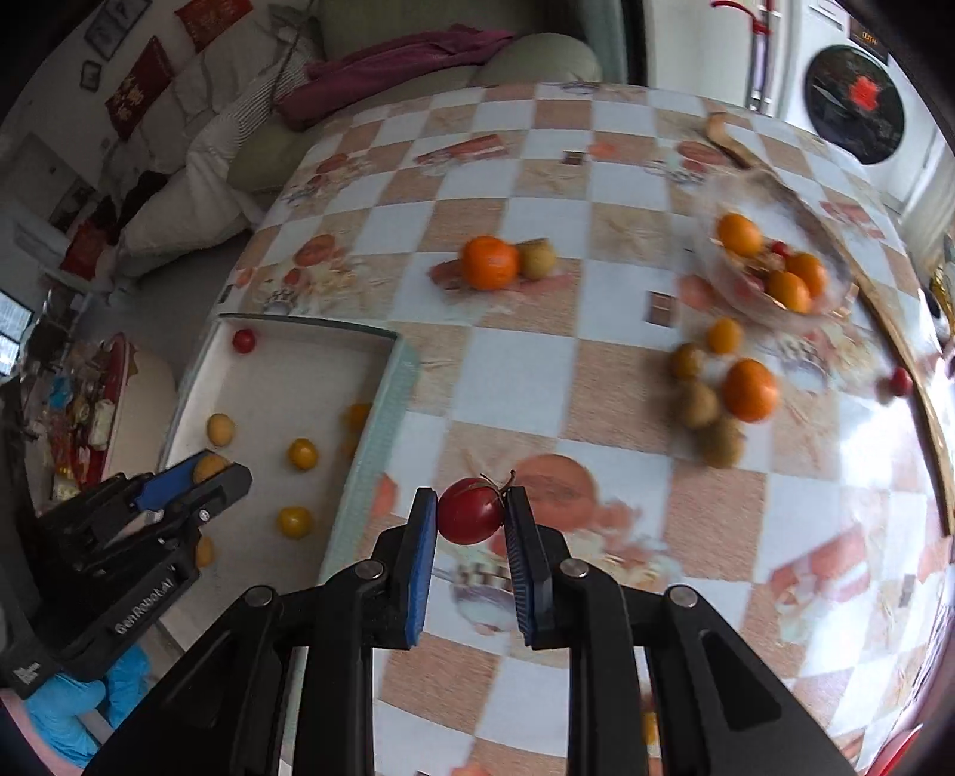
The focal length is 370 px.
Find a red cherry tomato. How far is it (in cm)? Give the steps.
Position in the image: (470, 511)
Endpoints: (470, 477), (470, 545)
Size in pixels = 545 - 477 = 68 px
Physical size ≈ 2.3 cm
Depth = focal length × physical size / size in pixels = 370 × 2.3 / 68 = 12.5 cm
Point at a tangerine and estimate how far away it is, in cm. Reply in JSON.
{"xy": [489, 263], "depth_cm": 21.4}
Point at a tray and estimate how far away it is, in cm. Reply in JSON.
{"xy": [382, 430], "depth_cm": 20.4}
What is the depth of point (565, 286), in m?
0.226
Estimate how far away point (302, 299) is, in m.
0.289
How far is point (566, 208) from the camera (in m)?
0.247
